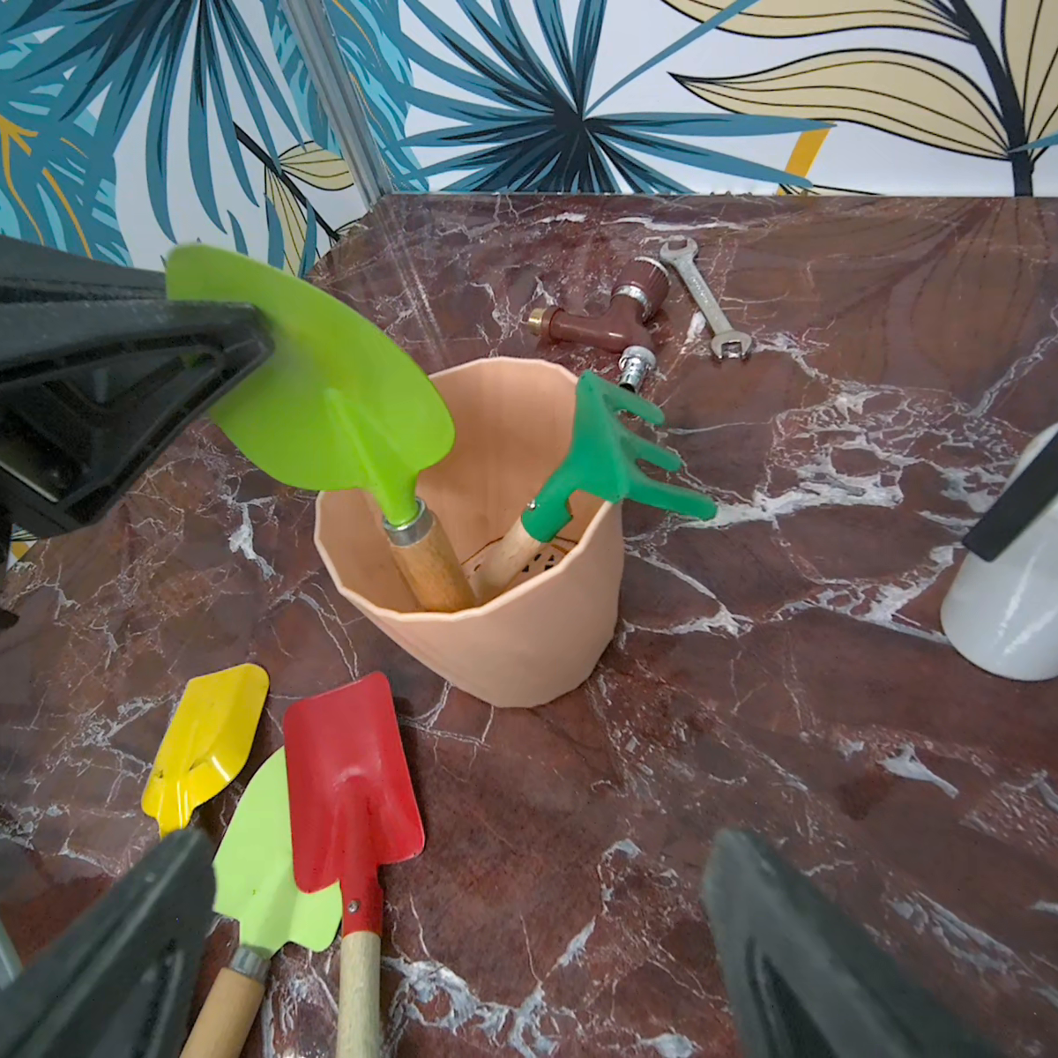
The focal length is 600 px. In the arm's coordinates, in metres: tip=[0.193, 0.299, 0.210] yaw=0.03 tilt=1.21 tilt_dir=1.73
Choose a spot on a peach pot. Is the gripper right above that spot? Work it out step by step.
Peach pot: at (504, 631)
Spot straight below the gripper: (614, 996)
Offset right in the image ≈ -0.015 m
Offset up in the image ≈ 0.099 m
Image right, in the arm's axes = (cos(yaw), sin(yaw)) = (cos(0.03), sin(0.03)) = (1.000, 0.030)
Image up, in the arm's axes = (-sin(yaw), cos(yaw)) = (-0.030, 1.000)
Move = offset right × image right + offset up × image up = -0.015 × (1.000, 0.030) + 0.099 × (-0.030, 1.000) = (-0.018, 0.099) m
Target = tip + move = (0.193, 0.299) + (-0.018, 0.099) = (0.175, 0.398) m
Length of the move = √((-0.018)² + 0.099²) = 0.101 m
Lined up (within 0.02 m)? 0.101 ≥ 0.02, so no
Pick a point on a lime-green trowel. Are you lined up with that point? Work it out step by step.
Lime-green trowel: at (330, 385)
Spot straight below the gripper: (614, 996)
Offset right in the image ≈ -0.039 m
Offset up in the image ≈ 0.119 m
Image right, in the arm's axes = (cos(yaw), sin(yaw)) = (cos(0.03), sin(0.03)) = (1.000, 0.030)
Image up, in the arm's axes = (-sin(yaw), cos(yaw)) = (-0.030, 1.000)
Move = offset right × image right + offset up × image up = -0.039 × (1.000, 0.030) + 0.119 × (-0.030, 1.000) = (-0.043, 0.118) m
Target = tip + move = (0.193, 0.299) + (-0.043, 0.118) = (0.150, 0.417) m
Length of the move = √((-0.043)² + 0.118²) = 0.126 m
Lined up (within 0.02 m)? 0.126 ≥ 0.02, so no
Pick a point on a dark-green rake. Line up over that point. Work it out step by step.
Dark-green rake: at (615, 450)
Spot straight below the gripper: (614, 996)
Offset right in the image ≈ 0.039 m
Offset up in the image ≈ 0.144 m
Image right, in the arm's axes = (cos(yaw), sin(yaw)) = (cos(0.03), sin(0.03)) = (1.000, 0.030)
Image up, in the arm's axes = (-sin(yaw), cos(yaw)) = (-0.030, 1.000)
Move = offset right × image right + offset up × image up = 0.039 × (1.000, 0.030) + 0.144 × (-0.030, 1.000) = (0.035, 0.145) m
Target = tip + move = (0.193, 0.299) + (0.035, 0.145) = (0.228, 0.444) m
Length of the move = √(0.035² + 0.145²) = 0.149 m
Lined up before moving (within 0.02 m)? 0.149 ≥ 0.02, so no
